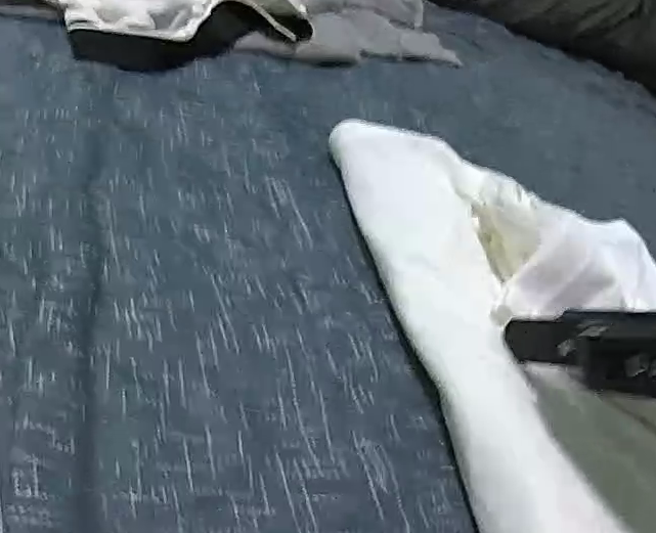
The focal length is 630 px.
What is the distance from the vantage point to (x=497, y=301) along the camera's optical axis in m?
0.28

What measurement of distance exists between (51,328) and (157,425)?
5.0 cm

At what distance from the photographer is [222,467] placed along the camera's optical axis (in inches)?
7.21

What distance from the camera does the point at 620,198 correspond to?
0.54 meters

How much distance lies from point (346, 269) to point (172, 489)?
0.14 meters

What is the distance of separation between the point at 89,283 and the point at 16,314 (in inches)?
1.21

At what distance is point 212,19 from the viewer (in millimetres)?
434

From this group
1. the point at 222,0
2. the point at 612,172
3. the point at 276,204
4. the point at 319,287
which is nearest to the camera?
the point at 319,287

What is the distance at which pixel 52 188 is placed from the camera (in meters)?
0.25

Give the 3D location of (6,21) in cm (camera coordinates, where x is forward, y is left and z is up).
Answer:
(37.8, 21.1, 18.2)

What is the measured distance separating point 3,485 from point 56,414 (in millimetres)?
29

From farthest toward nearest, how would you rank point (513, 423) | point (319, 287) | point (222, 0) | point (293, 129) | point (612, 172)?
1. point (612, 172)
2. point (222, 0)
3. point (293, 129)
4. point (319, 287)
5. point (513, 423)

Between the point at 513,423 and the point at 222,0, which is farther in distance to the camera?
the point at 222,0

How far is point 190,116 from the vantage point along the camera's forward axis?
348mm

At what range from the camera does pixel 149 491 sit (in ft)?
0.55

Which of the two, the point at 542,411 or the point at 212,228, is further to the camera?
the point at 212,228

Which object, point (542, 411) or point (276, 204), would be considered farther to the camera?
point (276, 204)

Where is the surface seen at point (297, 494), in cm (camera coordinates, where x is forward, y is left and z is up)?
(18.5, 0.9, -7.0)

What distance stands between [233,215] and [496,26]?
72.9cm

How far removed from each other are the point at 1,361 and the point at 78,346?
0.03 m

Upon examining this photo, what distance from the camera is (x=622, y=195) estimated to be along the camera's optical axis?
0.56 metres

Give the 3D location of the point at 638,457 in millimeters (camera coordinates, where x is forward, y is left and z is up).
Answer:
(234, -132, -72)

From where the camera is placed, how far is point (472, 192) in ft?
1.09
